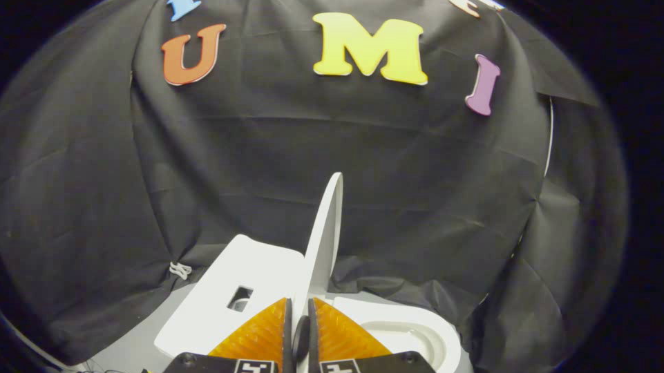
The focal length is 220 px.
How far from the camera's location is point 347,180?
3.011 ft

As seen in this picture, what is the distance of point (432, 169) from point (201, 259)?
140.7 centimetres

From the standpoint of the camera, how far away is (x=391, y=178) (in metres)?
0.89

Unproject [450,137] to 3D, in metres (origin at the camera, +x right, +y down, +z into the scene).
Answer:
(0.477, -0.235, 0.778)

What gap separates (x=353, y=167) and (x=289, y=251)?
508 millimetres

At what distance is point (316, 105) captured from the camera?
0.79m

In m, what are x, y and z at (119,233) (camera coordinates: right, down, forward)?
(-1.053, 0.231, 0.702)

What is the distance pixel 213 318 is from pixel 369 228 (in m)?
0.84

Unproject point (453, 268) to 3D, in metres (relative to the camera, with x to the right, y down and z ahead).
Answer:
(0.663, 0.461, 0.972)

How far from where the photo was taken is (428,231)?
3.202 ft

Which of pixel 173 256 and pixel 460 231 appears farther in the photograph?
pixel 173 256

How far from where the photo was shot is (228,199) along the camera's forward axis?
102.0 centimetres

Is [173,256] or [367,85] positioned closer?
[367,85]

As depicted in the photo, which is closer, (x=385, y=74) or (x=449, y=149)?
(x=385, y=74)

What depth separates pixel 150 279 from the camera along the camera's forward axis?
87.4 centimetres

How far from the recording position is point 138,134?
30.04 inches

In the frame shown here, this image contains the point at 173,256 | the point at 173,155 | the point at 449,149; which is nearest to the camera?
the point at 449,149

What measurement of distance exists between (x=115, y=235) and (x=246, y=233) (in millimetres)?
747

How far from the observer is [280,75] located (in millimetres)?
747

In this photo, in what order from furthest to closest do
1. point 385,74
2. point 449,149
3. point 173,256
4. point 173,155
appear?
point 173,256
point 173,155
point 449,149
point 385,74

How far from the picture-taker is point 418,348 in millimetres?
458

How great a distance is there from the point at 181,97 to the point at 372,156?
3.048 feet

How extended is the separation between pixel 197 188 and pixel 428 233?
1193 millimetres
